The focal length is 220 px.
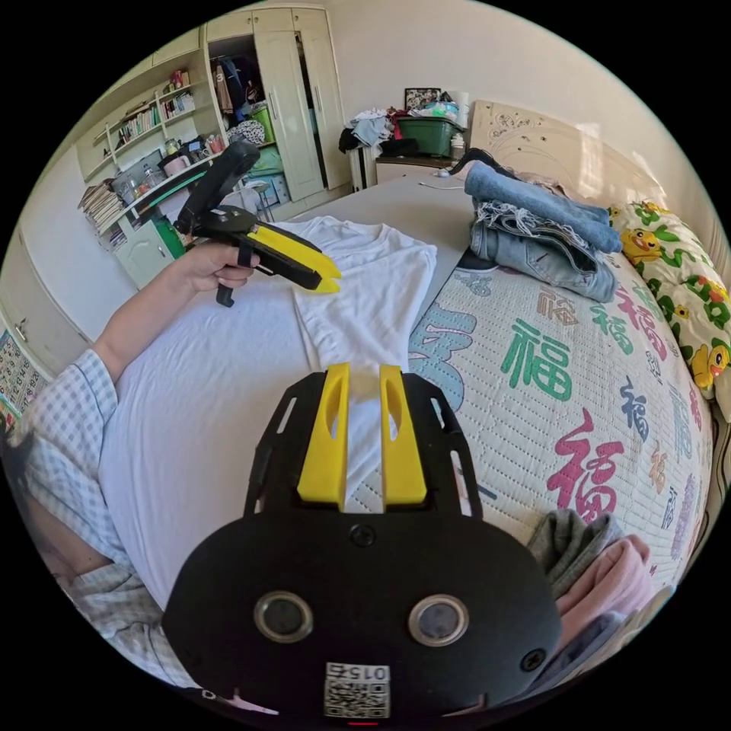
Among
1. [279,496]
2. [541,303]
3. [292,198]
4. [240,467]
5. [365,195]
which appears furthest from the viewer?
[292,198]

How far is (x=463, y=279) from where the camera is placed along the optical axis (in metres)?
0.356

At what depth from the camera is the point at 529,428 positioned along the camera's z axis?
0.203m

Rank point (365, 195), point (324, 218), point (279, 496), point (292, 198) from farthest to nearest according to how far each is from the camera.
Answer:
point (292, 198), point (365, 195), point (324, 218), point (279, 496)

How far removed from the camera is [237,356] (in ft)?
0.951

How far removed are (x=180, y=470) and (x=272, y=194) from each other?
9.673 feet

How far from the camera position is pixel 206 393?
0.259 meters

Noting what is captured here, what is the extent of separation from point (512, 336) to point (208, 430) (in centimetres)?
44.3

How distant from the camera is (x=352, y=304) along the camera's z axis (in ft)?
1.057

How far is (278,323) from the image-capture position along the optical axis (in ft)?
1.046

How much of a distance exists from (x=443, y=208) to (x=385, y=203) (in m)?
0.196

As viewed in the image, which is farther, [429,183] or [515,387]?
[429,183]

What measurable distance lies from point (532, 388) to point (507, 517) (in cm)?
16.0

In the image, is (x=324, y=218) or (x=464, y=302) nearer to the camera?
(x=464, y=302)

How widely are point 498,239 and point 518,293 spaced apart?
0.371 ft

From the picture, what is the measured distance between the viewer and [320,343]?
28.6 cm

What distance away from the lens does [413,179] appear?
0.870 metres

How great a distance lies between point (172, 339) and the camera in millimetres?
334

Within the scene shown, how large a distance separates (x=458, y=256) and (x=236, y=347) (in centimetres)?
45.5

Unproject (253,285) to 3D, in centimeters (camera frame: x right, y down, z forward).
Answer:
(-22.2, -17.2, 38.9)

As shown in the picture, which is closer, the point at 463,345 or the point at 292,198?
the point at 463,345

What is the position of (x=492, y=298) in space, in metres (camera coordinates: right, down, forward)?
(0.223, -0.121, 0.321)

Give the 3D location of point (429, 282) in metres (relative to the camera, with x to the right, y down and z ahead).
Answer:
(0.113, -0.145, 0.332)
